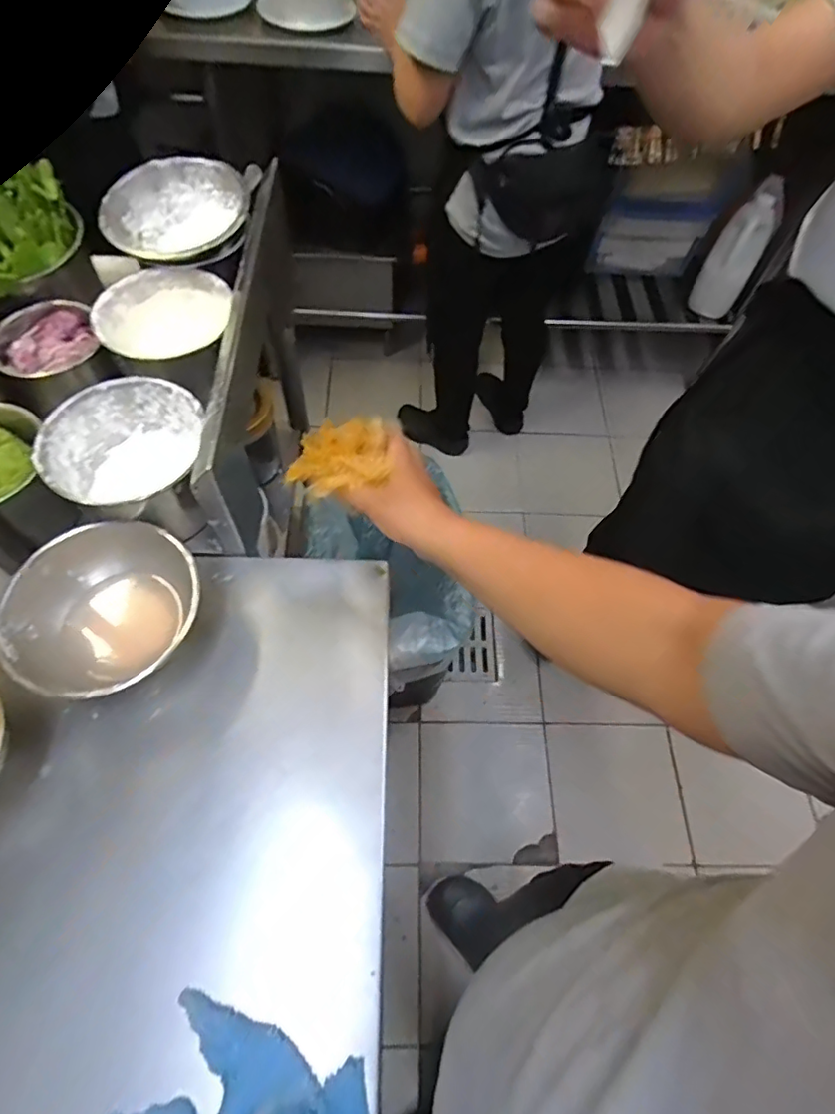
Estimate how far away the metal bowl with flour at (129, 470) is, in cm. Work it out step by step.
Edge pixels: (32, 457), (197, 457)
Real size ≈ 17.8 cm
Size in pixels = 197 - 32 = 165 px
Focal length ≈ 560 px
Depth = focal length × real size / size in pixels = 560 × 17.8 / 165 = 60.4 cm
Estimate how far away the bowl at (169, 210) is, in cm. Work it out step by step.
Edge pixels: (98, 209), (249, 209)
Real size ≈ 19.4 cm
Size in pixels = 249 - 98 = 151 px
Depth = focal length × real size / size in pixels = 560 × 19.4 / 151 = 71.9 cm
